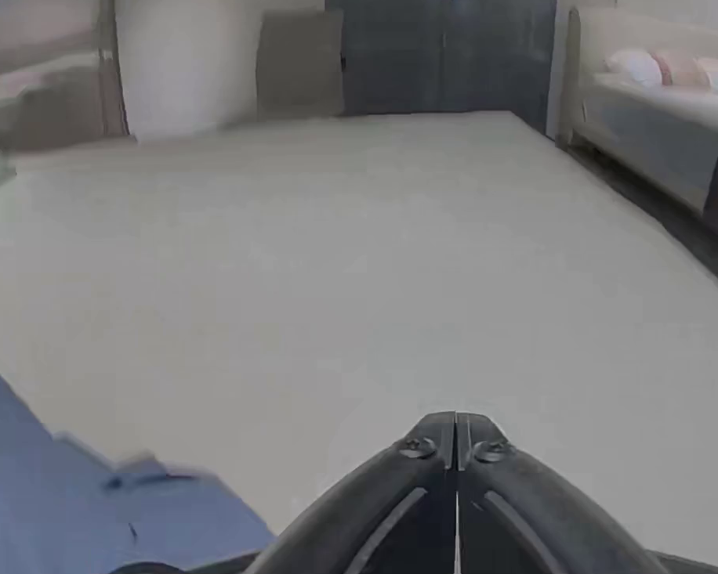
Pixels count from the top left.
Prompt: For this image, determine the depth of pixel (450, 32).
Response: 235.2 cm.

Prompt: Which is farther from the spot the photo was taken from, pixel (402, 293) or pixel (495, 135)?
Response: Pixel (495, 135).

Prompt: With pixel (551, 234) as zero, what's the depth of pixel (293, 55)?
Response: 113.0 cm.

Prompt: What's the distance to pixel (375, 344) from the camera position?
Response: 40.9 cm.

